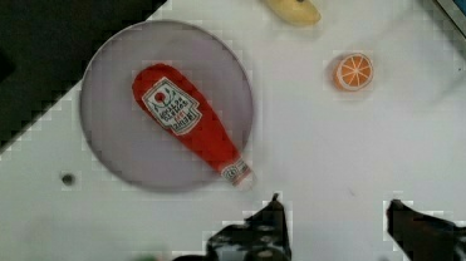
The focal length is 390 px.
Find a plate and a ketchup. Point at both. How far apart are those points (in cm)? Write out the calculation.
Plate: at (113, 151), depth ≈ 55.0 cm
Ketchup: at (192, 123), depth ≈ 50.6 cm
Offset in the image plane ≈ 12.5 cm
Depth offset = 55.0 − 50.6 = 4.4 cm
Straight-line distance = √(offset in the image plane² + depth offset²) = √(12.5² + 4.4²) = 13.3 cm
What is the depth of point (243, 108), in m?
0.55
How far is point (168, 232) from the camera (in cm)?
55.8
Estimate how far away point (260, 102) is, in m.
0.56
